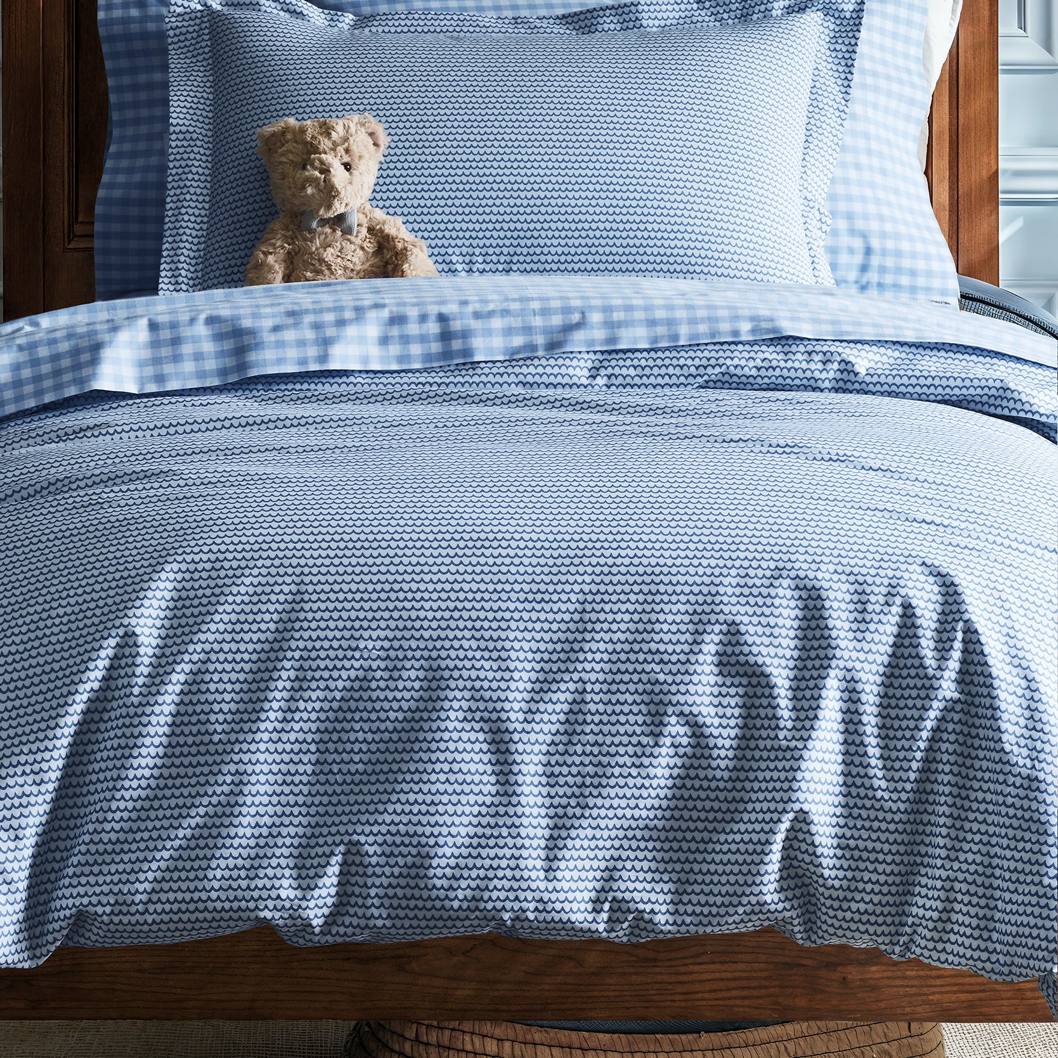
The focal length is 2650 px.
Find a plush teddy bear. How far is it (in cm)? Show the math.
Position in the image: (330, 206)
Opposite edges: (294, 118), (355, 279)
Apparent size = √((355 − 294)² + (279 − 118)²) = 172 px
Physical size ≈ 16.0 cm
Distance from the camera = focal length × physical size ÷ apparent size = 2650 × 16.0 ÷ 172 = 246.5 cm
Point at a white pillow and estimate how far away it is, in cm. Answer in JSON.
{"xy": [938, 44], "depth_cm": 285.4}
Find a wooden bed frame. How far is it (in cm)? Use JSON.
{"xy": [62, 280], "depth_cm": 297.3}
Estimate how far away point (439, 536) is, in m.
1.823
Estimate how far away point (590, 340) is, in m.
2.116
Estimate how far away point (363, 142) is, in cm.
244.3
